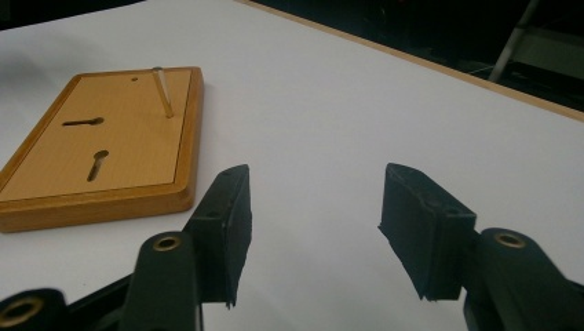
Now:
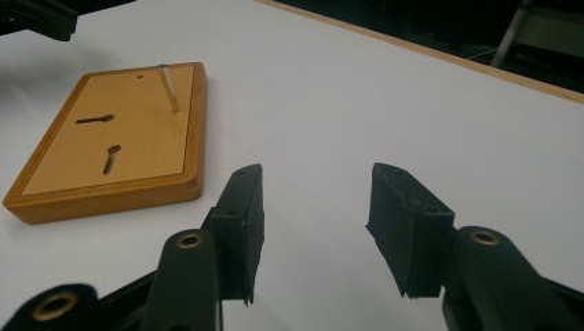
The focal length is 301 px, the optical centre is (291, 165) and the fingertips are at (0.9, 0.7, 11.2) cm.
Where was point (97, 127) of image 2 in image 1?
[84, 130]
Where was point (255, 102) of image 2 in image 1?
[253, 109]
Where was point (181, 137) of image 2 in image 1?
[173, 144]
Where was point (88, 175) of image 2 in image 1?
[71, 182]
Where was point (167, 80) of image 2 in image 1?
[161, 84]
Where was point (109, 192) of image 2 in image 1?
[93, 201]
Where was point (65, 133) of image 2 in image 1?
[49, 135]
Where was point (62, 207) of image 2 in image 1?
[40, 216]
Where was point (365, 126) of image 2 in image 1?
[367, 133]
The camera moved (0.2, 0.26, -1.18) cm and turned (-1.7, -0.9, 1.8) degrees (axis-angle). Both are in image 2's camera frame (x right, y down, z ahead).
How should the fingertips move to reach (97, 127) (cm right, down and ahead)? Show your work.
Match in image 1: (84, 130)
Lens distortion: small
Corrected for the turn = (84, 130) rotated by (1.7, 0.9, -1.8) degrees = (89, 128)
Parallax in x = 89 − 97 = -8 px, too small to triangulate
Depth by eye ≈ 23.8 cm
Right of the camera ≈ -15.5 cm
Down from the camera ≈ -3.0 cm
Offset = (right, down, depth) − fingertips = (-15.5, -3.0, 23.8) − (0.9, 0.7, 11.2) = (-16.4, -3.7, 12.6) cm
Is that point where the fingertips would close? no
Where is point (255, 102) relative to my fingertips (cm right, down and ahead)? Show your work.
Match in image 1: (253, 109)
Lens distortion: small
Corrected for the turn = (253, 109) rotated by (1.7, 0.9, -1.8) degrees = (256, 101)
Parallax in x = 256 − 255 = 1 px, too small to triangulate
Depth by eye ≈ 30.0 cm
Right of the camera = (x − centre x) × depth ÷ focal length = (255 − 291) × 30.0 ÷ 301 = -3.6 cm
Down from the camera = (y − centre y) × depth ÷ focal length = (102 − 165) × 30.0 ÷ 301 = -6.3 cm
Offset = (right, down, depth) − fingertips = (-3.6, -6.3, 30.0) − (0.9, 0.7, 11.2) = (-4.5, -7.0, 18.8) cm
Is that point where the fingertips would close? no
